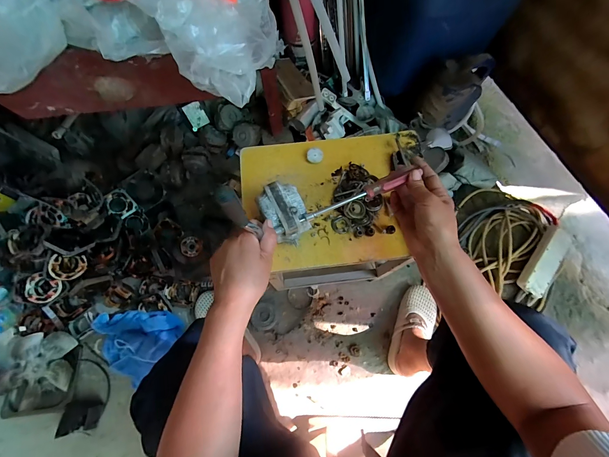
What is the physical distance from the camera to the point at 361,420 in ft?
2.530

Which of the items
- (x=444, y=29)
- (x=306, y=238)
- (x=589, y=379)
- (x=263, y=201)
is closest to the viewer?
(x=263, y=201)

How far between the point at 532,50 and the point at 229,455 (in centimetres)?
113.9

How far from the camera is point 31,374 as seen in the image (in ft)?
2.424

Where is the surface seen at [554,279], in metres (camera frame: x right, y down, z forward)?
(0.758, 0.155, 0.889)

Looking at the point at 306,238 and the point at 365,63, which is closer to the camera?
the point at 306,238

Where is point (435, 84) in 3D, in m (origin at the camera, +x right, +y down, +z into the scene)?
(0.375, -0.414, 0.845)

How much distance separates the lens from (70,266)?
78.7 centimetres

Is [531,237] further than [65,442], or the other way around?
[531,237]

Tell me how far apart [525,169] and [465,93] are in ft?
1.405

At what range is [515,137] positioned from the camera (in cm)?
109.6

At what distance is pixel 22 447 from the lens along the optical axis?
0.738 m

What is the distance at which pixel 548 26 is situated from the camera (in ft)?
2.504

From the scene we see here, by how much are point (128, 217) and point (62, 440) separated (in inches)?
23.01

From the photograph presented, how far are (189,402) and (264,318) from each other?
54.7 centimetres

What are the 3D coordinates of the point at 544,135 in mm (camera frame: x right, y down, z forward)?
(732, -283, 896)

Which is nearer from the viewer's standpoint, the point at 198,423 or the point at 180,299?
the point at 198,423

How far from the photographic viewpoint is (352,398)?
2.596 ft

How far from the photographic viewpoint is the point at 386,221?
0.501m

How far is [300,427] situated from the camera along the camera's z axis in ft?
2.547

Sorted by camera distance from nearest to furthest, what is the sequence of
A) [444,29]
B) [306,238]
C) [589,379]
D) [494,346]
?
[494,346] → [306,238] → [444,29] → [589,379]

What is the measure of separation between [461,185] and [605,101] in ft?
1.193

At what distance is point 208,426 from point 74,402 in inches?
28.29
